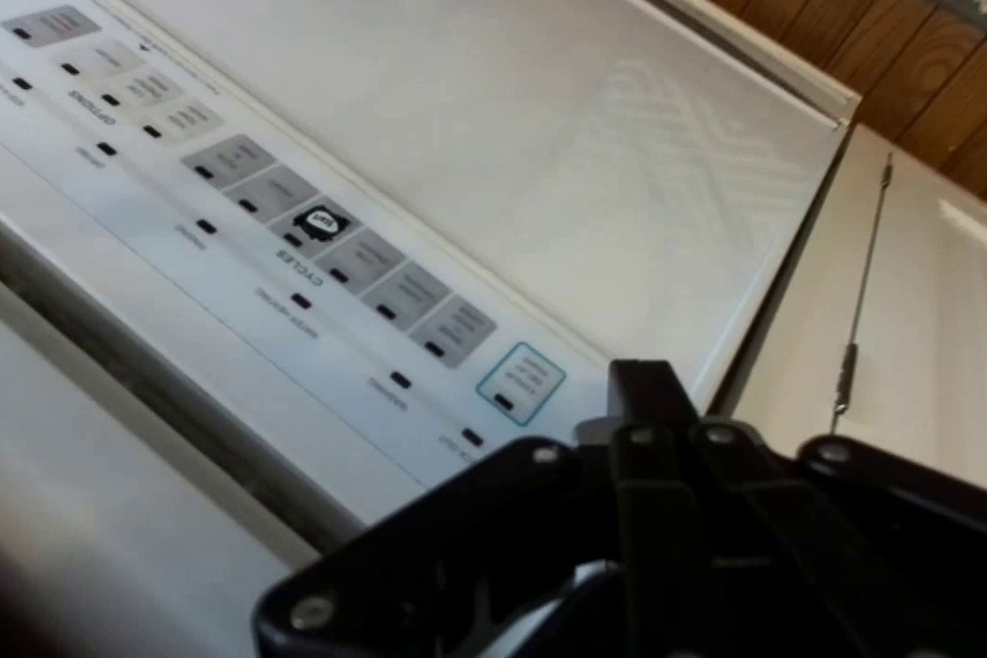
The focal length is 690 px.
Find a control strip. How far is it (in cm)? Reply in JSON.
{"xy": [256, 269], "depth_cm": 19.4}
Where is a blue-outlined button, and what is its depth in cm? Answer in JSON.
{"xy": [524, 385], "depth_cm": 20.0}
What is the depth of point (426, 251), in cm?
22.1
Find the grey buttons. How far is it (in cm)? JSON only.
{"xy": [408, 296], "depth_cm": 20.6}
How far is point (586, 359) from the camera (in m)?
0.217
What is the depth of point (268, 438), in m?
0.165
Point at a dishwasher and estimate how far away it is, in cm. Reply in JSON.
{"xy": [476, 171], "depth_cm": 28.2}
